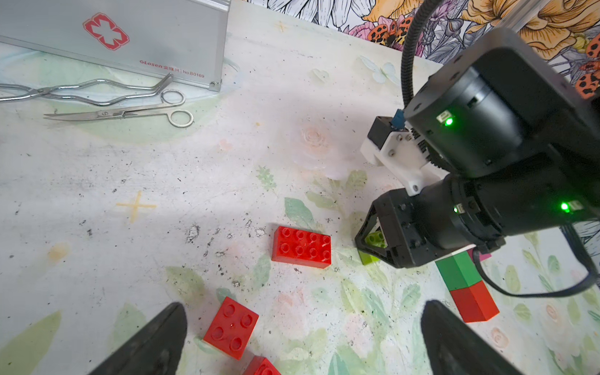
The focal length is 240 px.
Q: If you measured straight from the long red brick at pixel (302, 247) to the spot at (305, 83) with a ruler, what would you get in inches? Number only.
A: 11.6
Q: Is the spot at (322, 361) less than 6 inches away from where the picture was taken?
A: No
Q: What distance separates the long red brick at pixel (302, 247) from the camera in inches? Number only.
A: 10.4
Q: Could you estimate how far the spot at (465, 205) is from the camera in inches? Number only.
A: 7.1
Q: Please identify which of the spot at (305, 83) and the spot at (319, 48) is nearest the camera.
A: spot at (305, 83)
Q: How far does the spot at (445, 5) lie from the point of view of this shot in inches? Number only.
A: 23.9
Q: What depth would a depth sensor at the camera report for the spot at (339, 160) in inches? Number only.
A: 14.9
